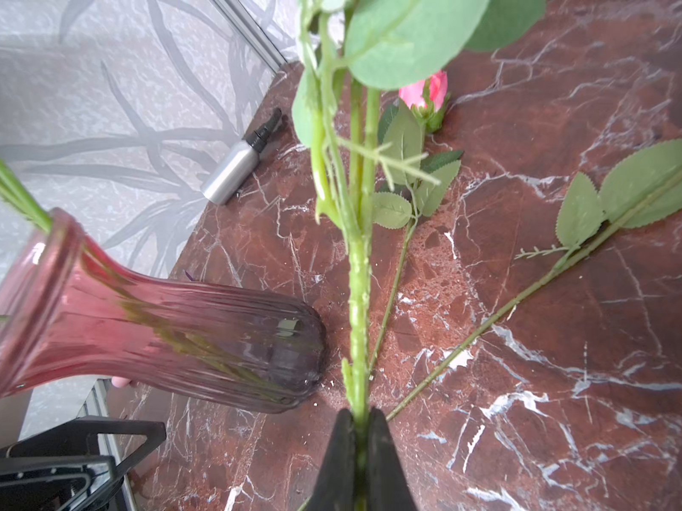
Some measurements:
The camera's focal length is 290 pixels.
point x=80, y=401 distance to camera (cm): 58.9
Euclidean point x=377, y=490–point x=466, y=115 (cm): 32.3
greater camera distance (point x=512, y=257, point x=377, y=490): point x=512, y=257
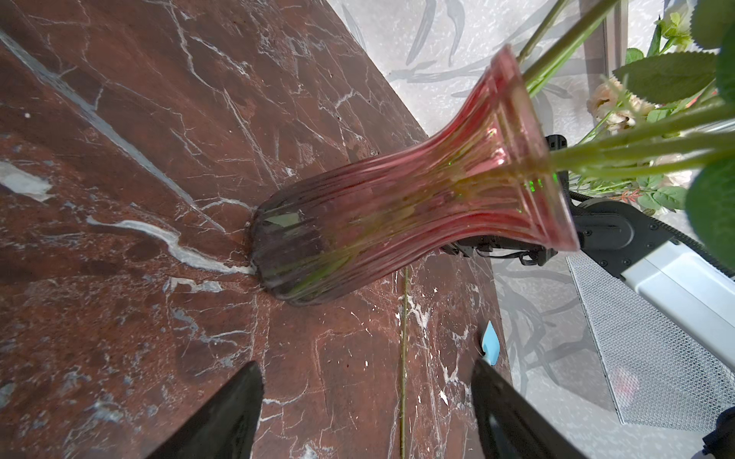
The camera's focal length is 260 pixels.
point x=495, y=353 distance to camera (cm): 59.3
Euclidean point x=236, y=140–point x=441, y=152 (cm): 20.2
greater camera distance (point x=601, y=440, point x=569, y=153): point x=601, y=440
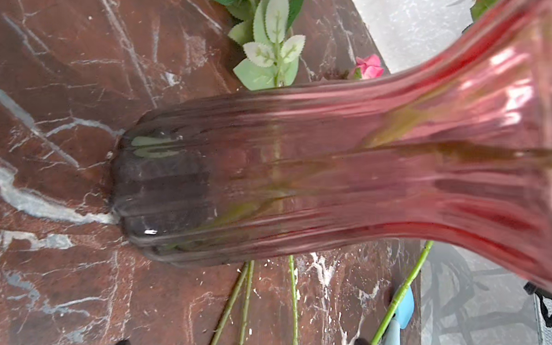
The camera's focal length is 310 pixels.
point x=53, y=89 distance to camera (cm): 17.0
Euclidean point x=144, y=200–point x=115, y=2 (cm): 14.0
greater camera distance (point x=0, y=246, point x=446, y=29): point x=446, y=29
